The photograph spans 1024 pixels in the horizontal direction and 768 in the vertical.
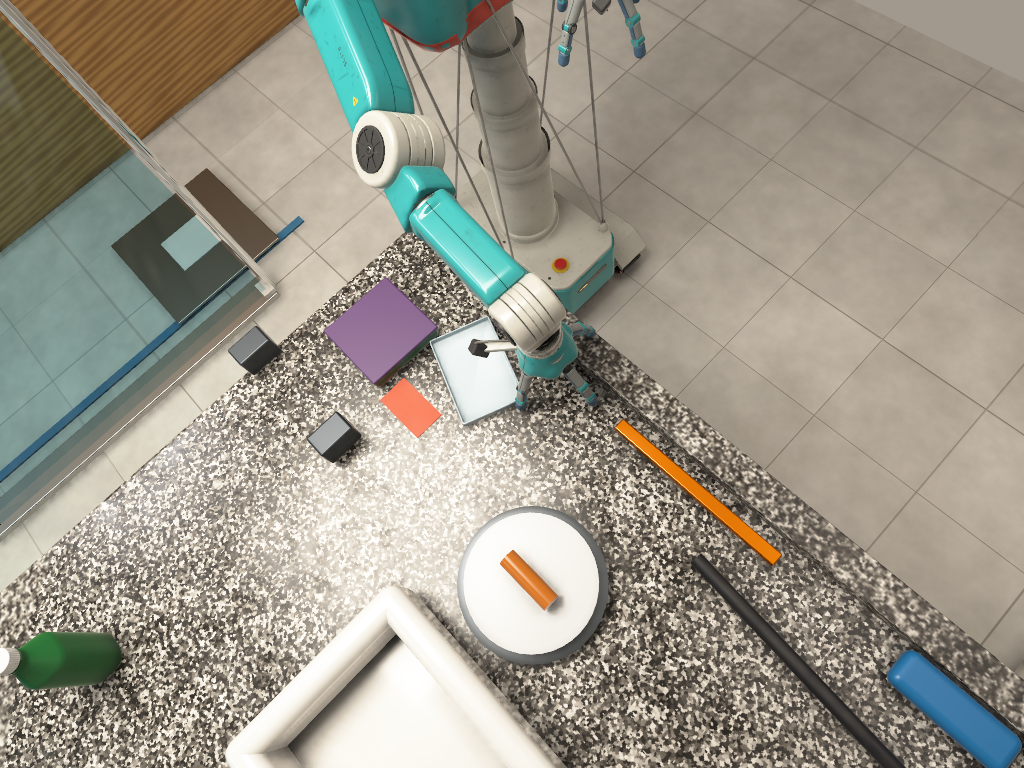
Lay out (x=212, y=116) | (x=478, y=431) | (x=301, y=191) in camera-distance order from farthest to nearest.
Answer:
(x=212, y=116), (x=301, y=191), (x=478, y=431)

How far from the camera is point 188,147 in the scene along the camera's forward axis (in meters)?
2.443

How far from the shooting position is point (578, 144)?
2197 millimetres

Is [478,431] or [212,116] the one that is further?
[212,116]

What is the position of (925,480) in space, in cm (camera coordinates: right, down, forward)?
(104.6, 24.4, 166.5)

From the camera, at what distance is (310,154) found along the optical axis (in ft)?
7.700

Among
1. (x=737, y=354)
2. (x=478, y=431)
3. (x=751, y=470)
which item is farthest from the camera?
(x=737, y=354)

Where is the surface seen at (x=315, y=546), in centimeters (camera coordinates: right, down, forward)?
(-28.0, 23.1, 93.8)

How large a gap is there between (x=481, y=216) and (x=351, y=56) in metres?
1.042

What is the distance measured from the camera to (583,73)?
2306 mm

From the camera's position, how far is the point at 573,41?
236.6cm

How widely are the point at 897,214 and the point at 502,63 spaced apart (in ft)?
4.403

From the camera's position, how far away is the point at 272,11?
2527mm

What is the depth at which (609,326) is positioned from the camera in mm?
1941

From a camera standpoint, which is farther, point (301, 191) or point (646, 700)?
point (301, 191)

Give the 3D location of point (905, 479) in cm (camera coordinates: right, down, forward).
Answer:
(99.9, 24.3, 167.2)

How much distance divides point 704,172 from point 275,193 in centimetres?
145.4

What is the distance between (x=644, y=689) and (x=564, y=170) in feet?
5.682

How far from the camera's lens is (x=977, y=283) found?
1.832 m

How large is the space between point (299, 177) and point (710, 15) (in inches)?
61.27

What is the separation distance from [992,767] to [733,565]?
32.8 cm

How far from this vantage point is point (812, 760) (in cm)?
76.3

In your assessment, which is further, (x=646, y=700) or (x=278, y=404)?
(x=278, y=404)
